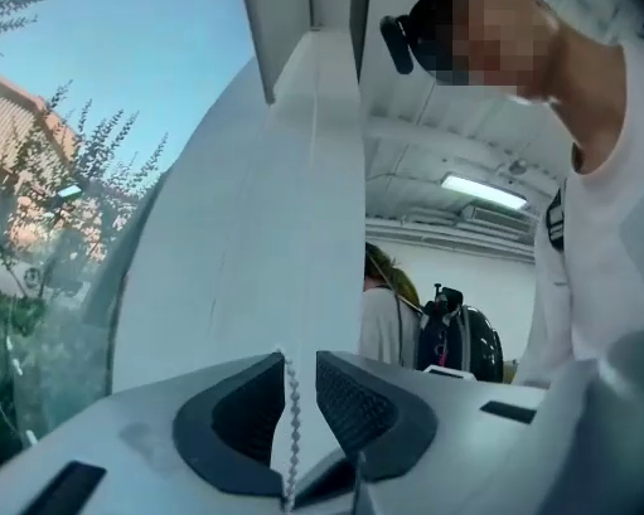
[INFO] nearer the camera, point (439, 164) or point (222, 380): point (222, 380)
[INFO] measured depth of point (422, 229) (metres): 2.4
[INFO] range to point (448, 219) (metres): 2.4
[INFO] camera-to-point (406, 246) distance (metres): 2.7
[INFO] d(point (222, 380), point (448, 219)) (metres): 3.0
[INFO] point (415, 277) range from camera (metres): 2.6
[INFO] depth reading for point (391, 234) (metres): 2.6
